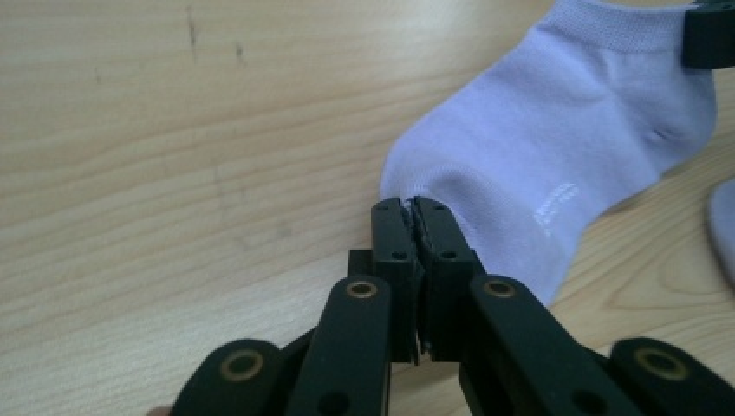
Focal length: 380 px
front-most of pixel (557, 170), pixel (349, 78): pixel (557, 170)
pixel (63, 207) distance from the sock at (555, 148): 20 cm
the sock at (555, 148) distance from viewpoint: 16 cm
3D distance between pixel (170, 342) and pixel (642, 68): 21 cm
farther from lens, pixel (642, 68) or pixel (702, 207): pixel (702, 207)
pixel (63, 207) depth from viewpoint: 14 cm
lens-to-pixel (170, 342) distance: 12 cm
